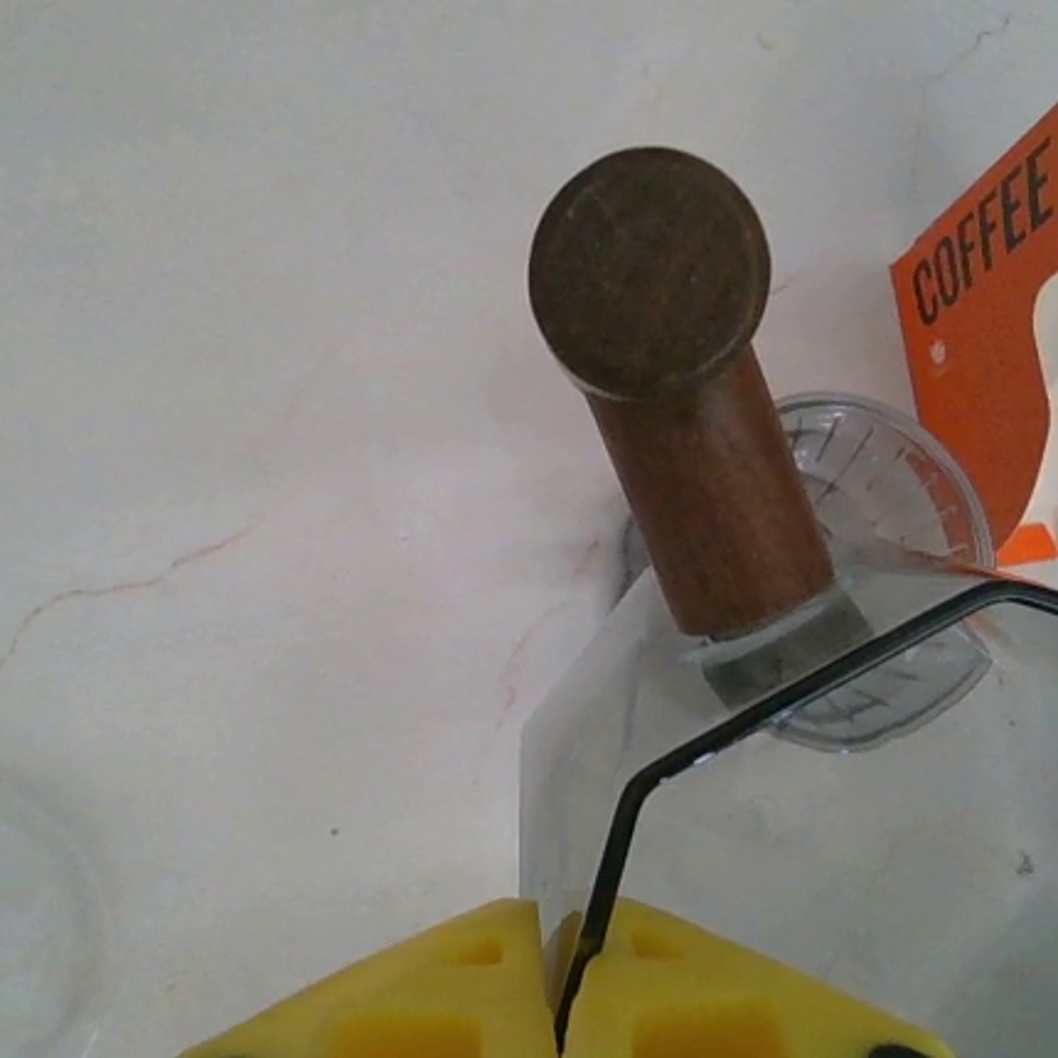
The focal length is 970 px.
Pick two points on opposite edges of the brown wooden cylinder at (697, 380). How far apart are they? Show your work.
Actual size ≈ 4.5 cm
Opposite edges: (597, 163), (802, 605)
Size in the image = √((802 - 597)² + (605 - 163)²) = 487 px
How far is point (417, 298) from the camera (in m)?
0.35
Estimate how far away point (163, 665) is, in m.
0.32
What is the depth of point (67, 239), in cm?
32.1
